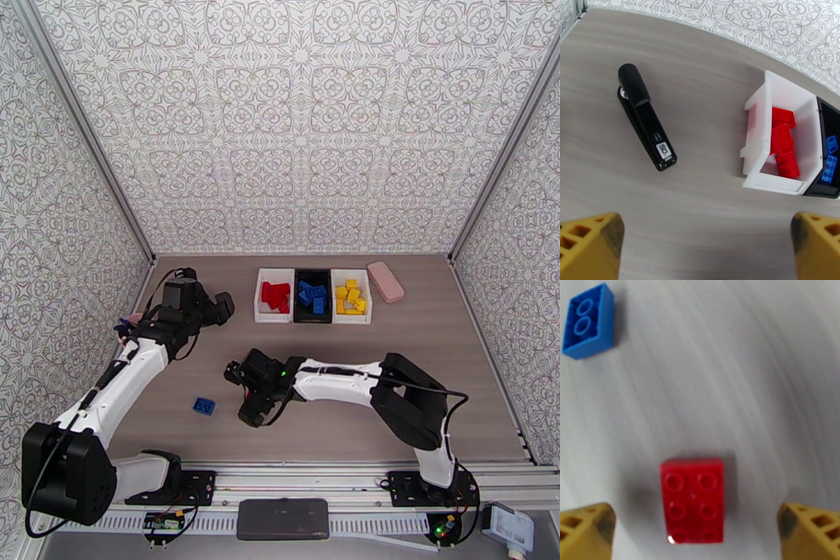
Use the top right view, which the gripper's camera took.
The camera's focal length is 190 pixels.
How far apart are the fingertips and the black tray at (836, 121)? 39.5 cm
